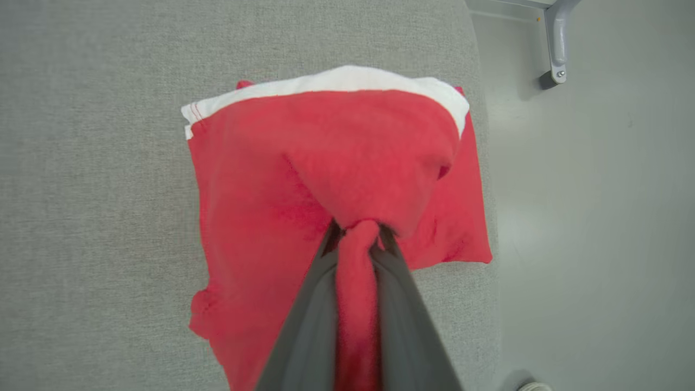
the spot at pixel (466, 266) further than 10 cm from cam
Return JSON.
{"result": true}
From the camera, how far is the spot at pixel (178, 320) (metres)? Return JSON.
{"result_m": 0.203}
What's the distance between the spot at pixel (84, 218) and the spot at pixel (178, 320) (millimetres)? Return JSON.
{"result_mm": 104}
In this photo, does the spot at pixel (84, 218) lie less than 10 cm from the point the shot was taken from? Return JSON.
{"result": false}
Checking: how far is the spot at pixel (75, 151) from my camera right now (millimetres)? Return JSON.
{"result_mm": 194}
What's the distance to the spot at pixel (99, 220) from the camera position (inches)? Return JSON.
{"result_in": 7.7}
